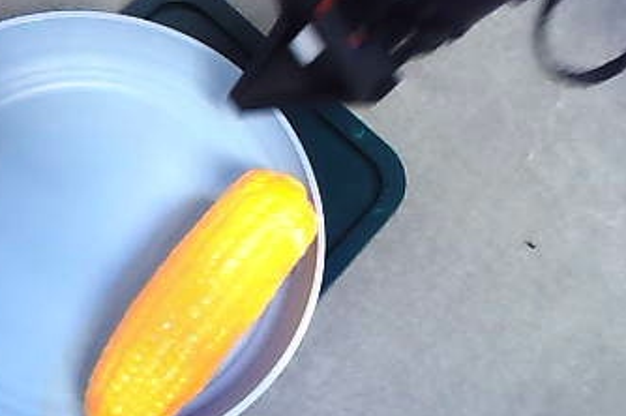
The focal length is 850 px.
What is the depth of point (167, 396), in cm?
34.6
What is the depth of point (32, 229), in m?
0.385
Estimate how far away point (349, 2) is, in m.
0.336
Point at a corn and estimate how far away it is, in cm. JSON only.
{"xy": [220, 278], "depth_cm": 35.3}
